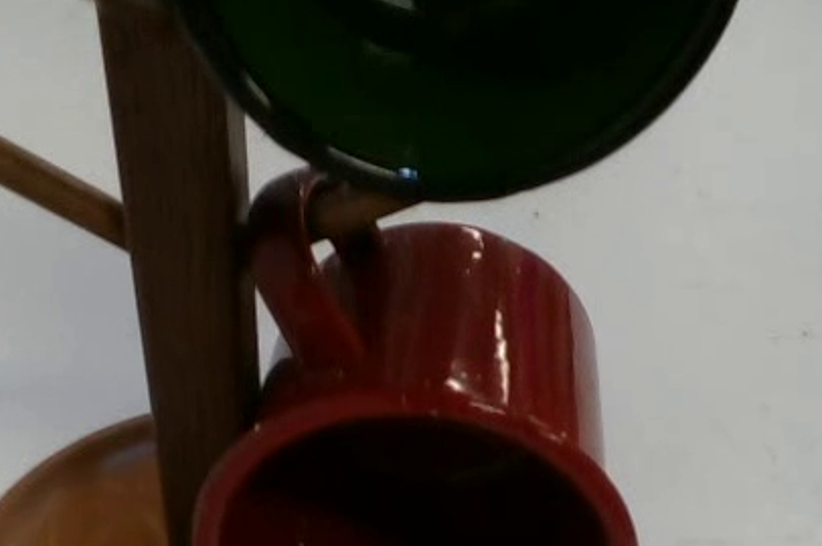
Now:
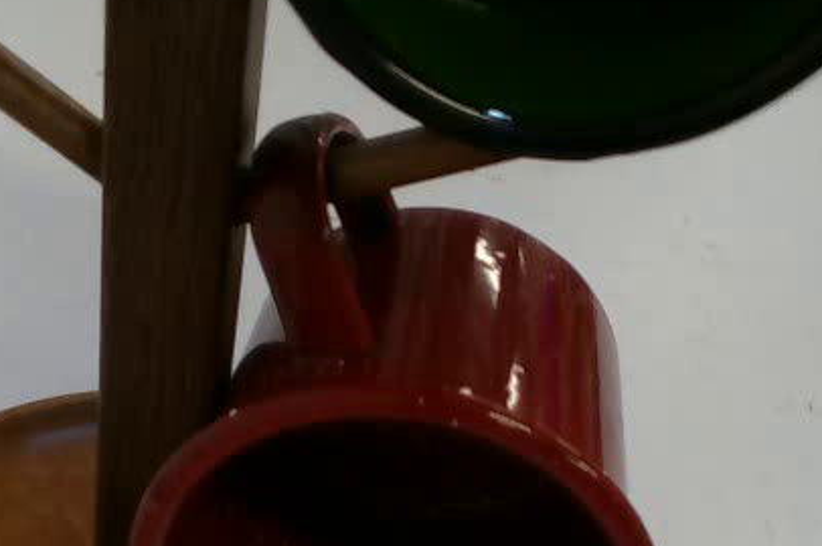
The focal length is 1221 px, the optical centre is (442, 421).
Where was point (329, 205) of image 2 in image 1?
[316, 243]
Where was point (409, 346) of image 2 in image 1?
[395, 353]
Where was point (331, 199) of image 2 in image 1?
[316, 239]
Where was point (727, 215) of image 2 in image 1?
[717, 160]
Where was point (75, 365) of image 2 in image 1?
[135, 387]
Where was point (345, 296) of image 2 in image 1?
[336, 320]
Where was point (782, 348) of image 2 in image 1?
[776, 282]
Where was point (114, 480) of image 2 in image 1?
[176, 490]
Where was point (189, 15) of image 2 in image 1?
[176, 118]
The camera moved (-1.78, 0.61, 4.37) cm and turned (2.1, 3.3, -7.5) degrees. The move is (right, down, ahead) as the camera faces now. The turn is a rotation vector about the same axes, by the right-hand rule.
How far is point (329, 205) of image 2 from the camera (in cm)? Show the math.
In image 1: (316, 243)
Lens distortion: small
Without the rotation = (316, 243) rotated by (-2.1, -3.3, 7.5) degrees = (267, 268)
Parallax in y = 268 - 205 = 63 px
Pixels from centre = 268 - 421 = -153 px
Depth = (focal length · move down - pixels from centre · move ahead) / parallax = (1221 · 0.61 - (-153) · 4.37) / 63 = (744.81 - (-668.61)) / 63 = 1413.42 / 63 = 22.4 cm
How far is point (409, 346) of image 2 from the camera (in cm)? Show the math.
In image 1: (395, 353)
Lens distortion: small
Without the rotation = (395, 353) rotated by (-2.1, -3.3, 7.5) degrees = (331, 387)
Parallax in x = 331 - 409 = -78 px
Pixels from centre = 331 - 442 = -111 px
Depth = (focal length · move right - pixels from centre · move ahead) / parallax = (1221 · (-1.78) - (-111) · 4.37) / (-78) = (-2173.38 - (-485.07)) / (-78) = -1688.31 / (-78) = 21.6 cm
